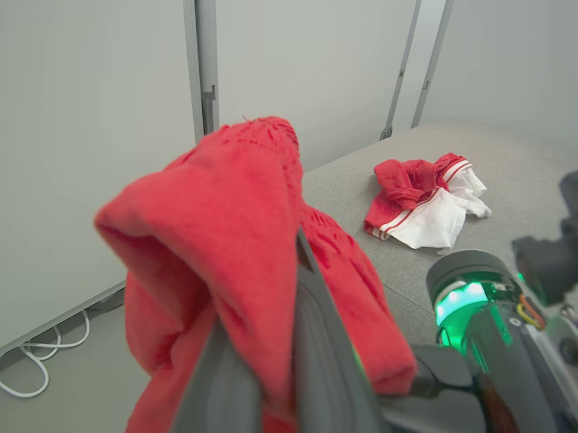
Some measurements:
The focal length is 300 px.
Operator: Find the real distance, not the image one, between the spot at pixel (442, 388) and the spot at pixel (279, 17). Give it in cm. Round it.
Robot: About 86 centimetres
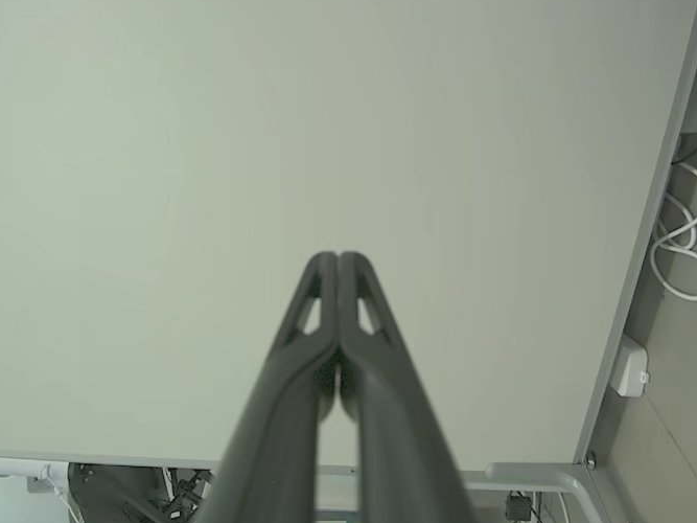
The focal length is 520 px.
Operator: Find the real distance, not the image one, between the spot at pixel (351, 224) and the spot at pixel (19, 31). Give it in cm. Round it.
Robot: About 52 centimetres
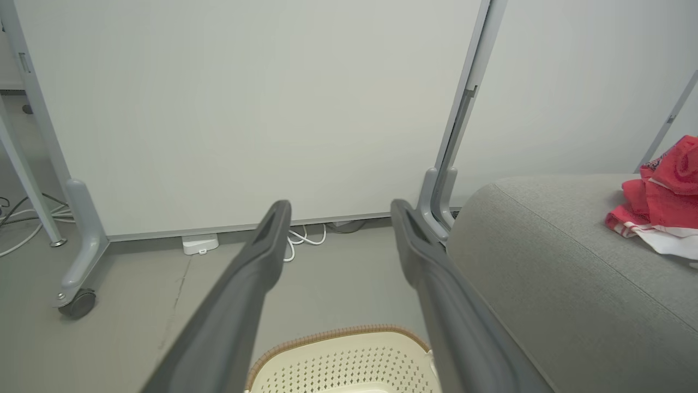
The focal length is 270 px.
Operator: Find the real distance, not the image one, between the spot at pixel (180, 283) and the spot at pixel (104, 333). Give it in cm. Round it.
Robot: About 17 centimetres
